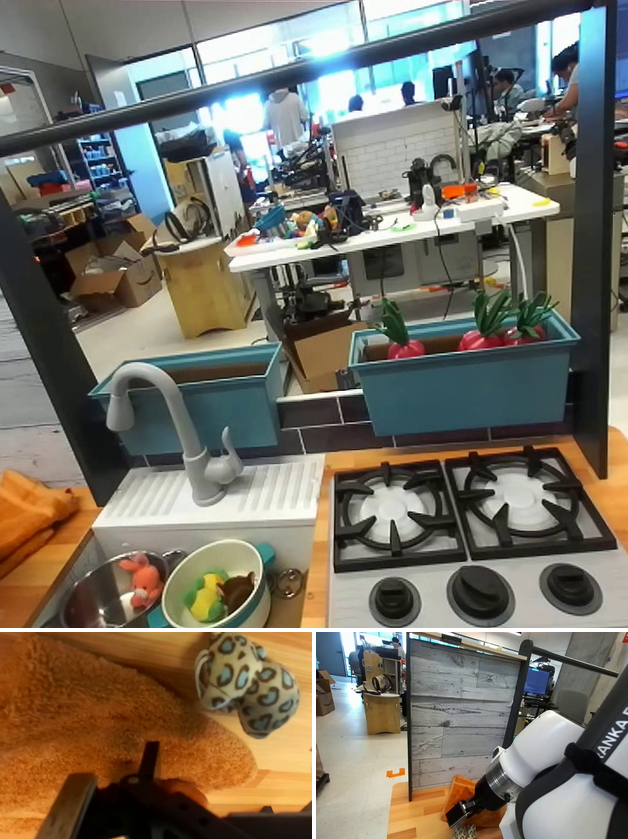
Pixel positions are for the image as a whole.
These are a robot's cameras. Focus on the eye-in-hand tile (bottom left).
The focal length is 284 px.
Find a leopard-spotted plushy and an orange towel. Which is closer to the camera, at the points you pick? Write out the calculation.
Leopard-spotted plushy: at (229, 667), depth: about 14.1 cm
Orange towel: at (100, 719), depth: about 16.4 cm
Depths: 14.1 < 16.4
Closer: leopard-spotted plushy
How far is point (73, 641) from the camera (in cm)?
14.6
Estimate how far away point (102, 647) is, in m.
0.151
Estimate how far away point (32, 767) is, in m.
0.170
